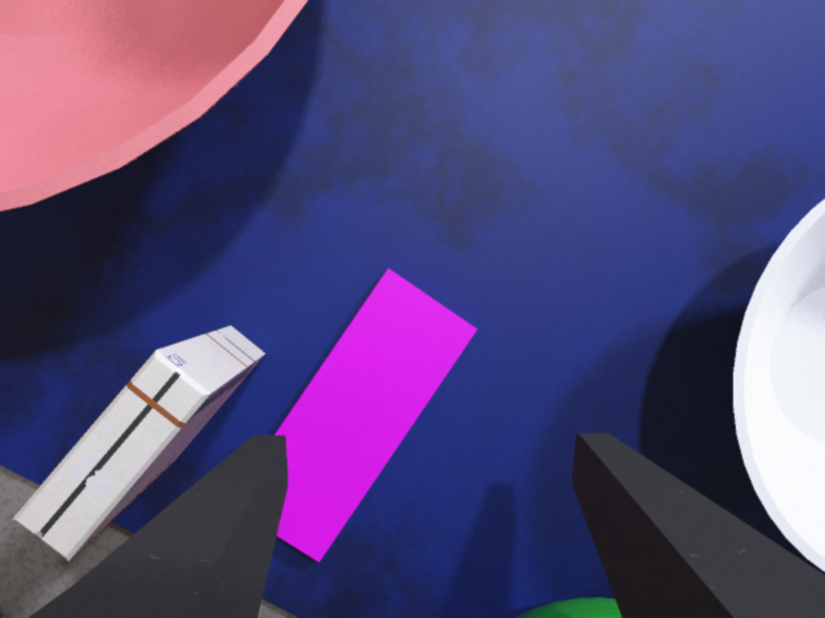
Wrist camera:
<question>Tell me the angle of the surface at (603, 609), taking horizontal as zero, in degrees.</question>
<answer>82°</answer>
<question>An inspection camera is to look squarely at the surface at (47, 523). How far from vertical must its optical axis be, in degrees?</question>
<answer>0°</answer>
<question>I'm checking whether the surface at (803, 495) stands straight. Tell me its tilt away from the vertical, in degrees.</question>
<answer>42°</answer>
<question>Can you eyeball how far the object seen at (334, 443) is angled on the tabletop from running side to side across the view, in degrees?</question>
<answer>56°</answer>
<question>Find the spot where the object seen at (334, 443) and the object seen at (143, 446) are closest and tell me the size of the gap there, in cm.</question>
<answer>1.4 cm</answer>
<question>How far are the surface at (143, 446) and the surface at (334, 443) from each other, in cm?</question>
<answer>6.4 cm</answer>
